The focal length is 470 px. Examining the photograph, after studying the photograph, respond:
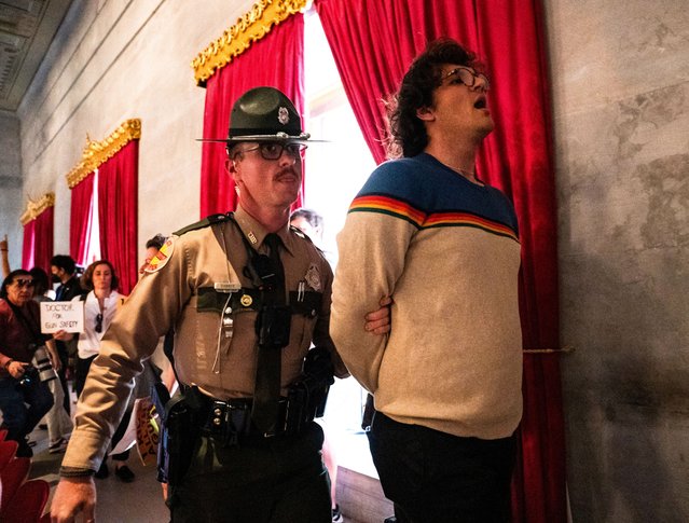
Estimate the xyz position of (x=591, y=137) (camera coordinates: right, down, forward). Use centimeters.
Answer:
(93, -47, 178)

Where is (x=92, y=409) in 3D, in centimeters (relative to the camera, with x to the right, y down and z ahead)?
(-66, 39, 124)

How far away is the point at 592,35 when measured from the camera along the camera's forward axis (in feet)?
5.90

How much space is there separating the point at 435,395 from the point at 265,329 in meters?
0.51

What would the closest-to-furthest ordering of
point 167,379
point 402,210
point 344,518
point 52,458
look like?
point 402,210 < point 344,518 < point 167,379 < point 52,458

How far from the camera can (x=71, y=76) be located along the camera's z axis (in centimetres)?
954

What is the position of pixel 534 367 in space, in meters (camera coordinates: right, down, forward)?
(0.72, 0.40, 1.78)

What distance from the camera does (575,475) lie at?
1.77 meters

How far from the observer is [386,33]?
2479 mm

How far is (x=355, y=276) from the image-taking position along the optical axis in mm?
1103

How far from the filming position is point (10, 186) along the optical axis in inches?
528

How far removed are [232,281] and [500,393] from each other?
775 millimetres

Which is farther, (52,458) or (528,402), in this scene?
(52,458)

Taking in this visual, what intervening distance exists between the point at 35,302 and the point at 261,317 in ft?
12.6

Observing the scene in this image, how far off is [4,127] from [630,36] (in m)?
16.6

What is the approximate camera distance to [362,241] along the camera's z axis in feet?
3.57

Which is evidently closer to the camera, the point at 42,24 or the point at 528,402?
the point at 528,402

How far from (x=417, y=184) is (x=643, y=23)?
122 centimetres

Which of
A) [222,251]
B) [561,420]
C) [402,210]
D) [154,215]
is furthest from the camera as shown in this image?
[154,215]

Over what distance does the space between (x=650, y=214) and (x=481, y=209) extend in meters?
0.84

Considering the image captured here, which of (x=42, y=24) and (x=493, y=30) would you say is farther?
(x=42, y=24)

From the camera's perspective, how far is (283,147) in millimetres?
1436

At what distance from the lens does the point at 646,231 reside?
1.63m
